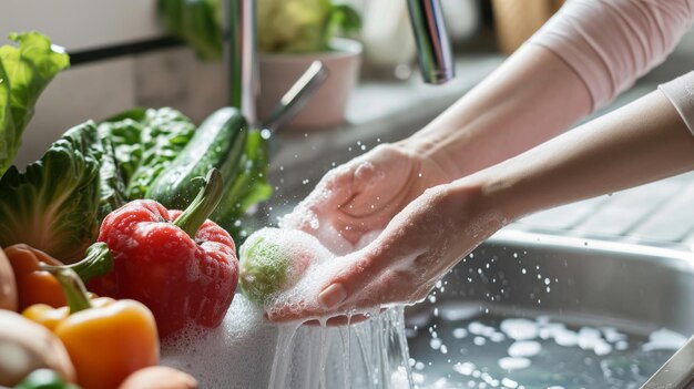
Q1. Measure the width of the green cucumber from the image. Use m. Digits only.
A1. 0.05

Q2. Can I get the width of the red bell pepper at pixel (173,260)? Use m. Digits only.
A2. 0.10

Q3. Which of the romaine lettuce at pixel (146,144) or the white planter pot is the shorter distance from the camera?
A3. romaine lettuce

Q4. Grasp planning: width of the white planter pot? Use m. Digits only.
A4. 0.12

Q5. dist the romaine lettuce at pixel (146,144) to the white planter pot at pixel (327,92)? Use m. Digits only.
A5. 0.54

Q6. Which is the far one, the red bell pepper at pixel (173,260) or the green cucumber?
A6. green cucumber

